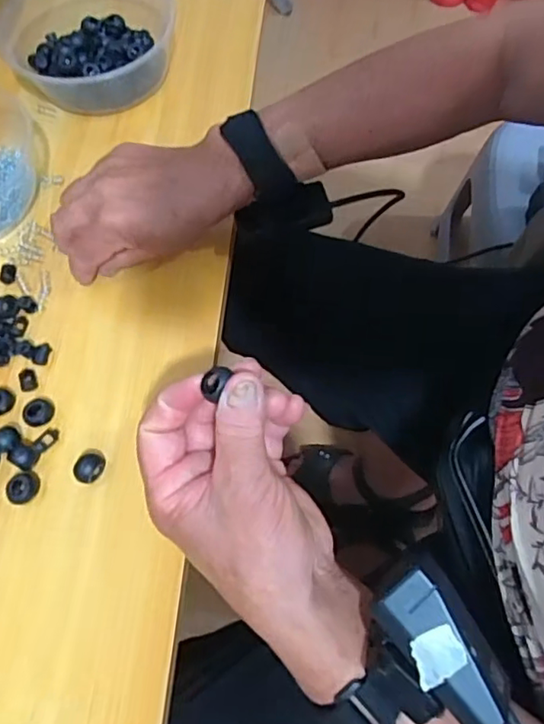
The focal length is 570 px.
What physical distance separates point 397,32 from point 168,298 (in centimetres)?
110.0

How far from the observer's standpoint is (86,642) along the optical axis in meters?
0.347

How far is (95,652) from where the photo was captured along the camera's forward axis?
0.344 m

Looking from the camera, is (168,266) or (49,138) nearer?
(168,266)

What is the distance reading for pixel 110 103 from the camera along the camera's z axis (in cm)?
47.4

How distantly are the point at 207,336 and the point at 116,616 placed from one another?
0.173 metres

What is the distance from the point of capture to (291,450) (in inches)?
34.23

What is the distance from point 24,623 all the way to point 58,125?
37.5cm

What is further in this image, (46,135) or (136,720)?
(46,135)

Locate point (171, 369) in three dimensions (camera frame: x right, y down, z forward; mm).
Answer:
(-66, 1, 397)

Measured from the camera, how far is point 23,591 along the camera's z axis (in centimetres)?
36.3

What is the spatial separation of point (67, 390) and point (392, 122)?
276 millimetres

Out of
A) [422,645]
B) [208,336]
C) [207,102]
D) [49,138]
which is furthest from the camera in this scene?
[207,102]

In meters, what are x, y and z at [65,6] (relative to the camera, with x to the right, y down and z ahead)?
(-0.204, -0.356, 0.541)

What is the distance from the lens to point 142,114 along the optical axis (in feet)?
1.596

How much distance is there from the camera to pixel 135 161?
36.2cm

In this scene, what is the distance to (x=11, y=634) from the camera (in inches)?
13.96

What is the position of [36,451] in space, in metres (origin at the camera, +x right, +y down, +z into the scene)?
(-0.144, 0.050, 0.381)

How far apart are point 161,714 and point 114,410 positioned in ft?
0.556

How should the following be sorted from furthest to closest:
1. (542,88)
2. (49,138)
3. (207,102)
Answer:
(207,102) → (49,138) → (542,88)

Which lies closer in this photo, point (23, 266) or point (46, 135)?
point (23, 266)

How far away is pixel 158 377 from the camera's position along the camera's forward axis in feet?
1.301

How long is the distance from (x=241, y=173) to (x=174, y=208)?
4.8 cm
